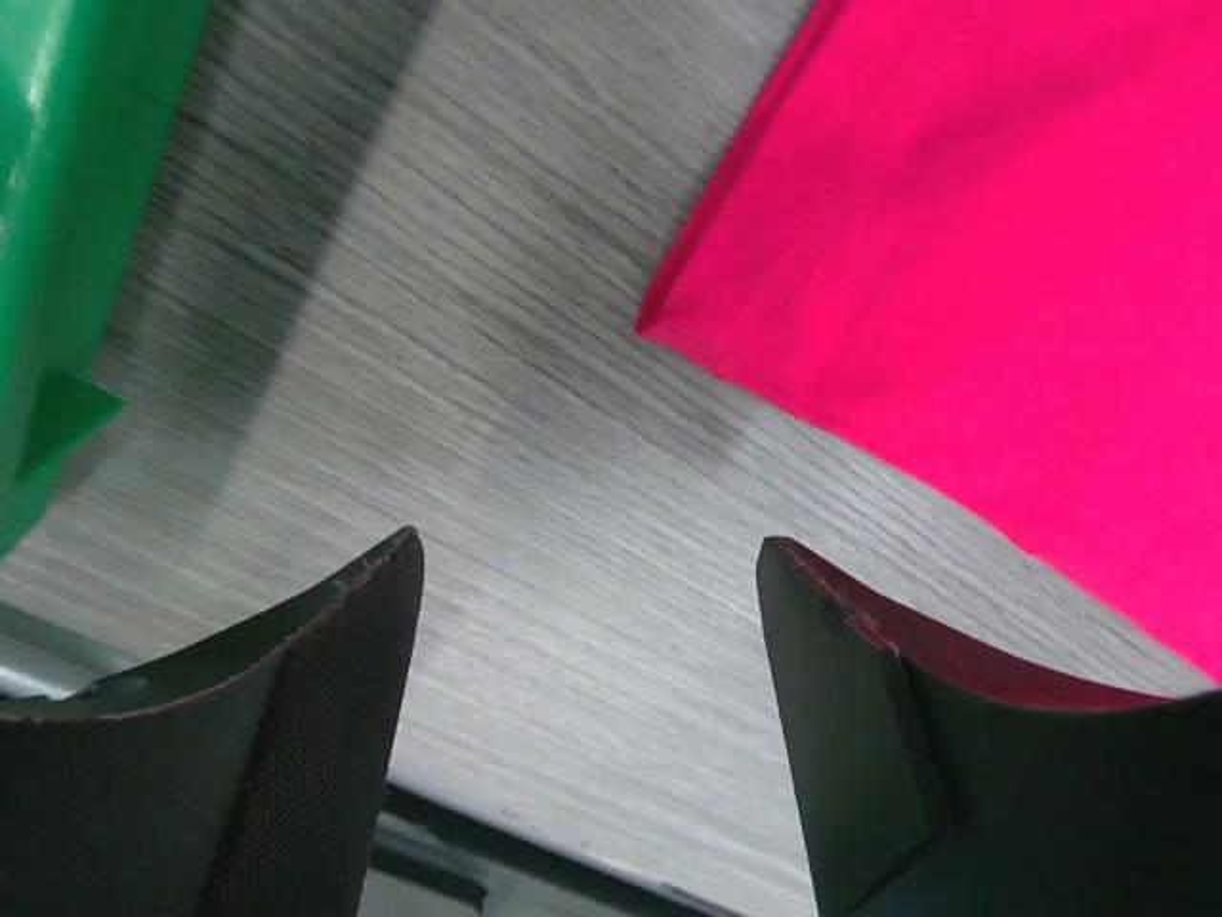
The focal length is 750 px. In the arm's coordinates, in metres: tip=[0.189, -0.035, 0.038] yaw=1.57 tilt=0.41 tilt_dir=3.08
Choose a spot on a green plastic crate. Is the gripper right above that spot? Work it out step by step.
Green plastic crate: pixel (96, 71)
Where the gripper would land: (593, 490)
Error right in the picture ≈ -0.054 m
Error up in the picture ≈ 0.085 m
Picture right, in the arm's axes = (cos(yaw), sin(yaw)) = (cos(1.57), sin(1.57)) = (0.001, 1.000)
Picture up, in the arm's axes = (-sin(yaw), cos(yaw)) = (-1.000, 0.001)
Move = error right * picture right + error up * picture up = -0.054 * (0.001, 1.000) + 0.085 * (-1.000, 0.001) = (-0.085, -0.054) m
New position = tip + move = (0.189, -0.035) + (-0.085, -0.054) = (0.104, -0.089) m
Length of the move = sqrt((-0.085)^2 + (-0.054)^2) = 0.101 m
Lined up (within 0.02 m)? 0.101 >= 0.02, so no
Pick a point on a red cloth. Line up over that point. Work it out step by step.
Red cloth: pixel (948, 249)
Where the gripper would land: (593, 490)
Error right in the picture ≈ 0.068 m
Error up in the picture ≈ 0.056 m
Picture right, in the arm's axes = (cos(yaw), sin(yaw)) = (cos(1.57), sin(1.57)) = (0.001, 1.000)
Picture up, in the arm's axes = (-sin(yaw), cos(yaw)) = (-1.000, 0.001)
Move = error right * picture right + error up * picture up = 0.068 * (0.001, 1.000) + 0.056 * (-1.000, 0.001) = (-0.056, 0.068) m
New position = tip + move = (0.189, -0.035) + (-0.056, 0.068) = (0.133, 0.033) m
Length of the move = sqrt((-0.056)^2 + 0.068^2) = 0.088 m
Lined up before moving (within 0.02 m)? 0.088 >= 0.02, so no
